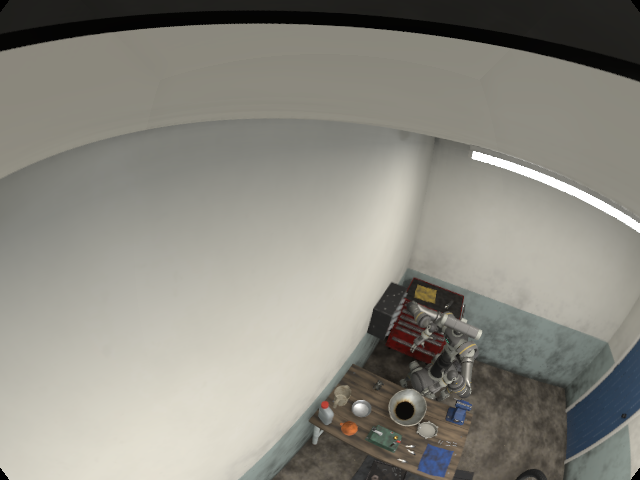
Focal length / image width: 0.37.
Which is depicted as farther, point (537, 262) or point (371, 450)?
point (537, 262)

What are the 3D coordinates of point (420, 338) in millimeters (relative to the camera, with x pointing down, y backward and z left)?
(724, -1530, -739)

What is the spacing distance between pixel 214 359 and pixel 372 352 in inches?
109.73

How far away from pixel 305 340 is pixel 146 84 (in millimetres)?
920

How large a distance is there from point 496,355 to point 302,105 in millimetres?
3673

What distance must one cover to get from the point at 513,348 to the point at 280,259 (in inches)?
132.86

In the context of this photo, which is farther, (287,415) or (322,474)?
(322,474)

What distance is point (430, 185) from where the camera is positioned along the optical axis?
2.23m

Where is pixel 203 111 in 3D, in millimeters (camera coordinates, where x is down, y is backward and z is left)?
(-64, -96, 58)

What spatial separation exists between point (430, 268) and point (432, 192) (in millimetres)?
897

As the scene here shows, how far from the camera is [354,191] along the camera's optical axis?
79.6 cm

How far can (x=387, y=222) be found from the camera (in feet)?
4.20

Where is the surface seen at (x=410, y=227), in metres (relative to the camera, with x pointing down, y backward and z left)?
(-0.112, -2.017, -0.812)

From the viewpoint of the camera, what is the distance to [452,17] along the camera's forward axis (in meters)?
0.12

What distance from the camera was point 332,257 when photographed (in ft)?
2.66

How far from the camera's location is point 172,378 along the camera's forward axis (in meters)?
0.36

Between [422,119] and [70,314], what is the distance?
43.1 centimetres

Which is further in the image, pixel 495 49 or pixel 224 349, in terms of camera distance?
pixel 224 349

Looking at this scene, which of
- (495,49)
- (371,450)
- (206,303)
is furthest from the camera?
(371,450)

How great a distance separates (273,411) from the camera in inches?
32.46

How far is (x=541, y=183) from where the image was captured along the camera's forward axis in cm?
150.7

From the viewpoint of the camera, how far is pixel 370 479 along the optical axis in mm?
1353

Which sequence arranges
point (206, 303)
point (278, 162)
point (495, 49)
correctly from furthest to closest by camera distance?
point (278, 162)
point (206, 303)
point (495, 49)
